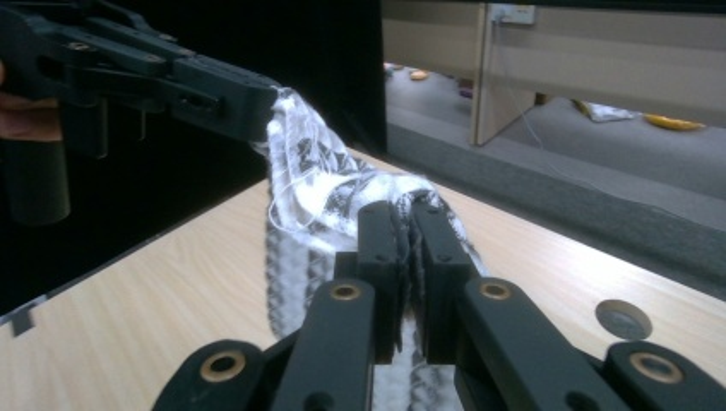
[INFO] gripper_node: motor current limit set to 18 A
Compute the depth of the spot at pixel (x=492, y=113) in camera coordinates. 1.794 metres
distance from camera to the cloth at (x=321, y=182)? 0.130 metres
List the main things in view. two black grippers, patterned cloth, table, part of a hand
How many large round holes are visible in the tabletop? There is one large round hole in the tabletop.
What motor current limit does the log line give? 18 A
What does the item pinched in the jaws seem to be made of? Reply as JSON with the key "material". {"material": "fabric"}
